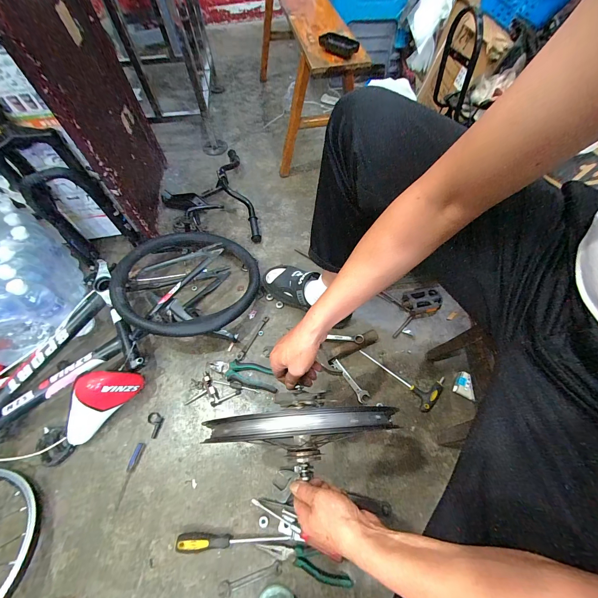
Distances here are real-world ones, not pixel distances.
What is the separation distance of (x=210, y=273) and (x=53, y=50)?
0.575 metres

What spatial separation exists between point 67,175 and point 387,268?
2.544ft

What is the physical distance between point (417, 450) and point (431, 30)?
1462 millimetres

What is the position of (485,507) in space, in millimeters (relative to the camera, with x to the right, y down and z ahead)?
(225, 251, 330)

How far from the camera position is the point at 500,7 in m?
0.791

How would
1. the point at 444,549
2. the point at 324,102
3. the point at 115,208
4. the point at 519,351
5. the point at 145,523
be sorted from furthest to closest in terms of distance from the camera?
the point at 324,102 → the point at 115,208 → the point at 145,523 → the point at 519,351 → the point at 444,549

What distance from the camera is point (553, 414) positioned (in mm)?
328

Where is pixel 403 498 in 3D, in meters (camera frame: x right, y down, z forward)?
(0.218, 0.416, 0.572)

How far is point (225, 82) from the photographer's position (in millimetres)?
1361

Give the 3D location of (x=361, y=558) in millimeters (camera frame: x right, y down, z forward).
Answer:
(70, 289, 306)

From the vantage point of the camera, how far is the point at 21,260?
0.647 metres

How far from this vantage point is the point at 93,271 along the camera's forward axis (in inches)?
34.14

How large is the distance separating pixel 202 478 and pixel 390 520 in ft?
1.317

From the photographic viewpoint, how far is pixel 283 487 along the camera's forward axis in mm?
579

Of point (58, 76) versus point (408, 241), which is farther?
point (58, 76)

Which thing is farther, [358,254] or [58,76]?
[58,76]

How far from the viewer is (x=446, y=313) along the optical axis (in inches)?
31.10

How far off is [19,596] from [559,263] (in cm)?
104.6

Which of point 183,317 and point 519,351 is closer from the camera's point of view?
point 519,351

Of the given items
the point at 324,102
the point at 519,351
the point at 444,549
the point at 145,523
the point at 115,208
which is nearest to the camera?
the point at 444,549

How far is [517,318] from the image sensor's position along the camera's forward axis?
357 millimetres

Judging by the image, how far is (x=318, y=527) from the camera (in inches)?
13.62

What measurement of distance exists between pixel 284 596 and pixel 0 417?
0.697 meters
